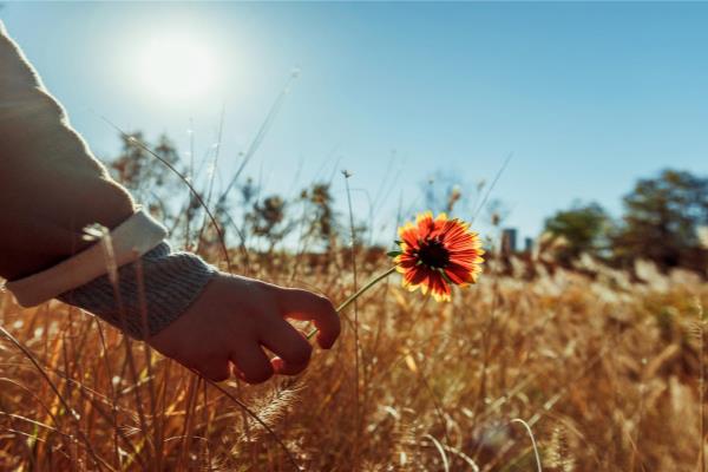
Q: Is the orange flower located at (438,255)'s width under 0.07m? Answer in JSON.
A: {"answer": true}
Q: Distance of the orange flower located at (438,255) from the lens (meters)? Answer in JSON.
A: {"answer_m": 0.462}
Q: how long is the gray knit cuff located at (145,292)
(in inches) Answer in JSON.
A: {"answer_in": 3.3}
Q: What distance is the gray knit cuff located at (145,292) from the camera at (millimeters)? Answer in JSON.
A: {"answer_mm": 433}
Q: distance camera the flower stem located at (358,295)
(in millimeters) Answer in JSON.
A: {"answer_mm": 431}
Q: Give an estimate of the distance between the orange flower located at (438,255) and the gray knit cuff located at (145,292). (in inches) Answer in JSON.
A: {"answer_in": 6.4}
